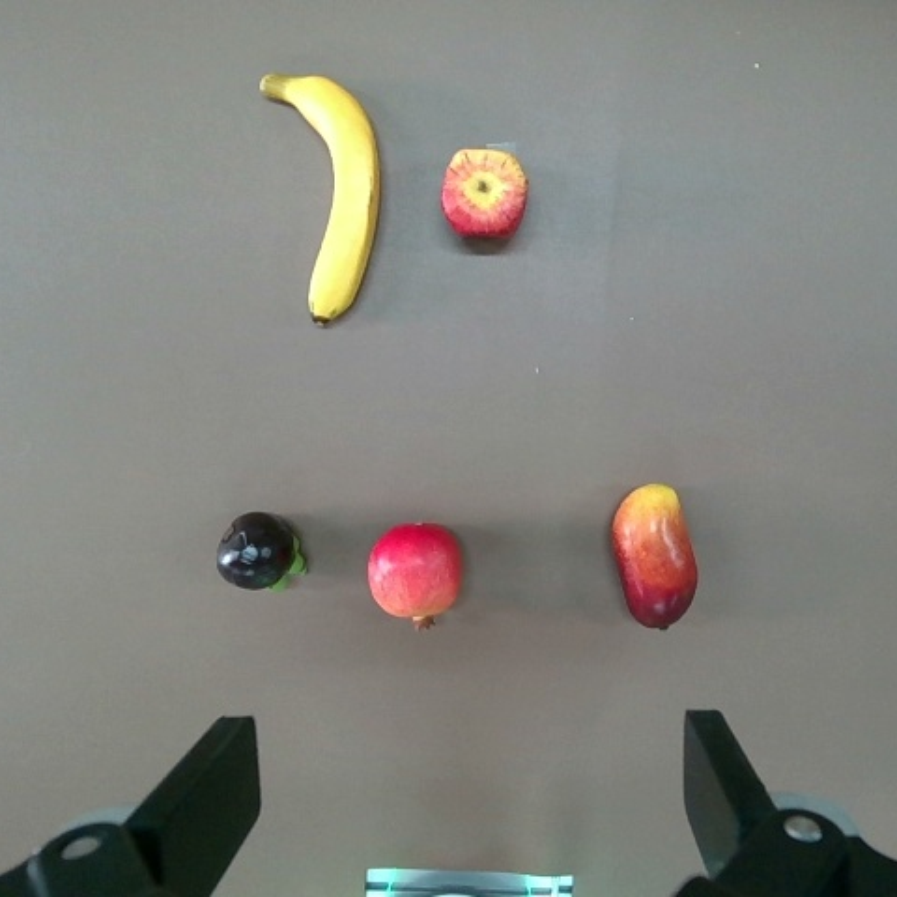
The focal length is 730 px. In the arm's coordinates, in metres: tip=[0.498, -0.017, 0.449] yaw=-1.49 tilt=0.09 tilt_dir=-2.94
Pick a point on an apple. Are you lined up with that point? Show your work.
Apple: pixel (484, 187)
Going straight down, the gripper lands at: (503, 437)
Gap right in the picture ≈ -0.008 m
Gap up in the picture ≈ 0.192 m
Picture right, in the arm's axes = (cos(yaw), sin(yaw)) = (cos(-1.49), sin(-1.49)) = (0.081, -0.997)
Picture up, in the arm's axes = (-sin(yaw), cos(yaw)) = (0.997, 0.081)
Move = gap right × picture right + gap up × picture up = -0.008 × (0.081, -0.997) + 0.192 × (0.997, 0.081) = (0.191, 0.024) m
New position = tip + move = (0.498, -0.017) + (0.191, 0.024) = (0.689, 0.007) m
Distance to move = √(0.191² + 0.024²) = 0.193 m
Lined up (within 0.02 m)? 0.193 ≥ 0.02, so no
